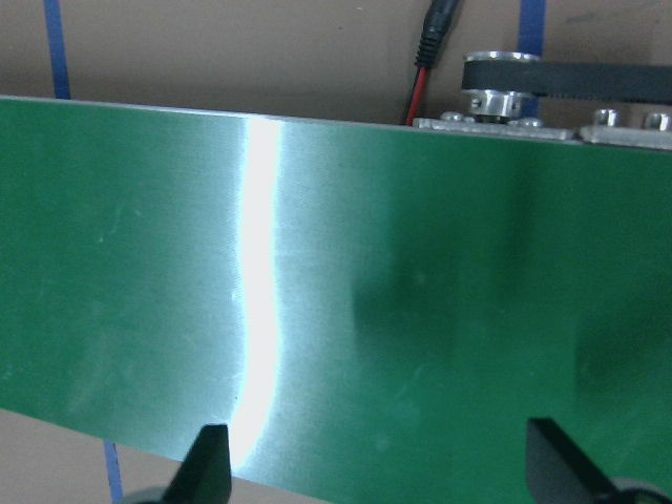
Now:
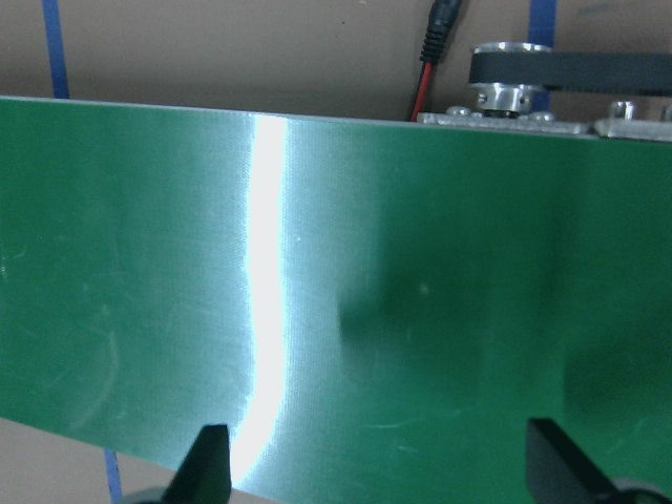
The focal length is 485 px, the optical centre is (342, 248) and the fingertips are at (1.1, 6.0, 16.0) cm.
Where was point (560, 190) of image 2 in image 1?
[548, 191]
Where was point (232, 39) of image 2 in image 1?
[231, 42]
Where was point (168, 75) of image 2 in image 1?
[166, 75]
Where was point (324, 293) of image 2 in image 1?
[320, 287]
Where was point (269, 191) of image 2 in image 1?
[265, 191]
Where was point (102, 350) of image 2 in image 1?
[95, 341]
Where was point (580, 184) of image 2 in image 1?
[566, 186]
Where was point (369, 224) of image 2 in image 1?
[365, 221]
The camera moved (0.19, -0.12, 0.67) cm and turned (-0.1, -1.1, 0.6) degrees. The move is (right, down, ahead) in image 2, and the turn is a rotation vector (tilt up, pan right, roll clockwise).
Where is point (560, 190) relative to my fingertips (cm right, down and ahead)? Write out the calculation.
Match in image 1: (548, 191)
Lens distortion: small
Without the rotation = (548, 191) rotated by (0.1, 1.1, -0.6) degrees = (559, 187)
Disparity in y = 187 - 190 = -3 px, too small to triangulate
Depth by eye ≈ 14.6 cm
Right of the camera = (x - centre x) * depth / focal length = (560 - 342) * 14.6 / 485 = 6.6 cm
Down from the camera = (y - centre y) * depth / focal length = (190 - 248) * 14.6 / 485 = -1.7 cm
From the fingertips = (right, down, depth) - fingertips = (6.6, -1.7, 14.6) - (1.1, 6.0, 16.0) = (5.5, -7.7, -1.4) cm
Between the fingers? no
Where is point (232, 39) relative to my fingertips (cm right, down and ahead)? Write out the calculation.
Match in image 1: (231, 42)
Lens distortion: small
Without the rotation = (231, 42) rotated by (0.1, 1.1, -0.6) degrees = (239, 43)
Disparity in x = 239 - 232 = 7 px, too small to triangulate
Depth by eye ≈ 23.3 cm
Right of the camera = (x - centre x) * depth / focal length = (232 - 342) * 23.3 / 485 = -5.3 cm
Down from the camera = (y - centre y) * depth / focal length = (39 - 248) * 23.3 / 485 = -10.0 cm
From the fingertips = (right, down, depth) - fingertips = (-5.3, -10.0, 23.3) - (1.1, 6.0, 16.0) = (-6.4, -16.0, 7.3) cm
Between the fingers? no
